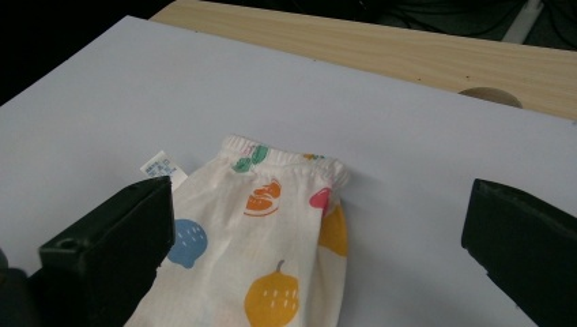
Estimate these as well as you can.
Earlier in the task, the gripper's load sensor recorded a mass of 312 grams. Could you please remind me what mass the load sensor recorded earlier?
The load sensor recorded a mass of 312 grams.
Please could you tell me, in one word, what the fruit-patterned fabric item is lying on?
Table
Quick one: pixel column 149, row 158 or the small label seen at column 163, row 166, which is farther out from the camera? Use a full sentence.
Of the small label seen at column 163, row 166 and pixel column 149, row 158, the one sitting further away is pixel column 149, row 158.
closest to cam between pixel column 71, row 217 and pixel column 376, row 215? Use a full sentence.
In the comparison between pixel column 71, row 217 and pixel column 376, row 215, the closer to the camera is pixel column 376, row 215.
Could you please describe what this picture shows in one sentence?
A white fabric item with a colourful fruit print lies on a pale tabletop, with the dark jaws of a gripper on either side.
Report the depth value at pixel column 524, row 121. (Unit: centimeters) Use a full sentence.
Seen from the camera, pixel column 524, row 121 lies at a depth of 18.9 cm.
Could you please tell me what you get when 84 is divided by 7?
Dividing 84 by 7 gives 12.
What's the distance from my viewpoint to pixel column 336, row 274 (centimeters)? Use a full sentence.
The picture puts pixel column 336, row 274 at a depth of 15.8 cm.
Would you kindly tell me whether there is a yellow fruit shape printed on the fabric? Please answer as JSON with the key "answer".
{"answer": "yes"}
